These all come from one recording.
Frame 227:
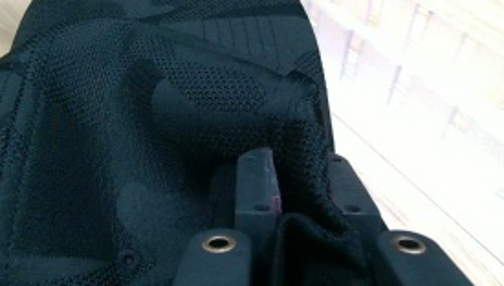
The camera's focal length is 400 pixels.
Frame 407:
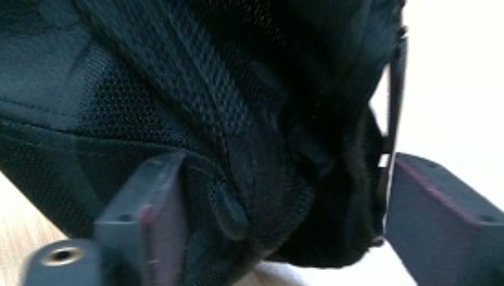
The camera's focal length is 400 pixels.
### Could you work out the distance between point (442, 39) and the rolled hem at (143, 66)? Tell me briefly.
Somewhere around 36.2 cm.

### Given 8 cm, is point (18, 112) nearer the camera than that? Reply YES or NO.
NO

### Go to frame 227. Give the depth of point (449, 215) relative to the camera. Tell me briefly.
Approximately 24.1 cm.

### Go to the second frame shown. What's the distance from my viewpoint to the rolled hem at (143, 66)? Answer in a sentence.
That's 10.3 cm.

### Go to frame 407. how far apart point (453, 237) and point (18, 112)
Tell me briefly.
Somewhere around 12.1 cm.

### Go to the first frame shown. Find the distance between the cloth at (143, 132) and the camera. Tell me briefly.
Estimated at 13.6 cm.

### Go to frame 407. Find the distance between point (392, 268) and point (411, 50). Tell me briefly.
About 23.7 cm, straight-line.

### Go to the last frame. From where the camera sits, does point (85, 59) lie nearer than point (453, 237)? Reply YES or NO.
NO

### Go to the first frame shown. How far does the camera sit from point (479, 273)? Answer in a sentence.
I'd say 21.7 cm.

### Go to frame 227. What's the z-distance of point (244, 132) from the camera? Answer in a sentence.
It's roughly 12.0 cm from the lens.

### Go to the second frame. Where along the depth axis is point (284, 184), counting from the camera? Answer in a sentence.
It's 11.2 cm away.

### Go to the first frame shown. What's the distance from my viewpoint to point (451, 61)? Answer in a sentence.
The depth is 34.5 cm.

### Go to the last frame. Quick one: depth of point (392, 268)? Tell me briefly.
Looks like 21.7 cm.

